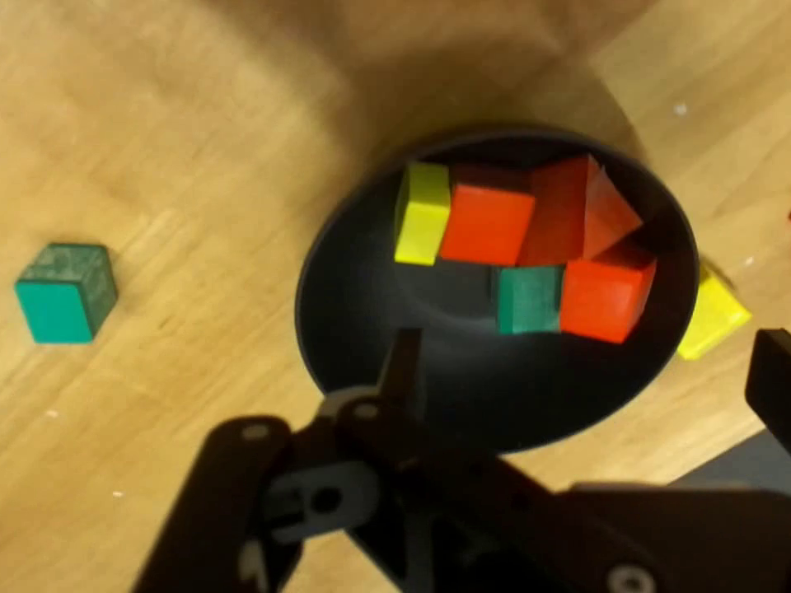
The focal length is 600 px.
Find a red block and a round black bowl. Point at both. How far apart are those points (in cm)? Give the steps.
Red block: at (606, 296), depth ≈ 27.1 cm
Round black bowl: at (350, 330), depth ≈ 29.4 cm
Offset in the image plane ≈ 12.1 cm
Depth offset = 29.4 - 27.1 = 2.3 cm
Distance = √(offset in the image plane² + depth offset²) = √(12.1² + 2.3²) = 12.3 cm
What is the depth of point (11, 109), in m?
0.24
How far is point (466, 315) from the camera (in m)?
0.33
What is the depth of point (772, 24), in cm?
26.5
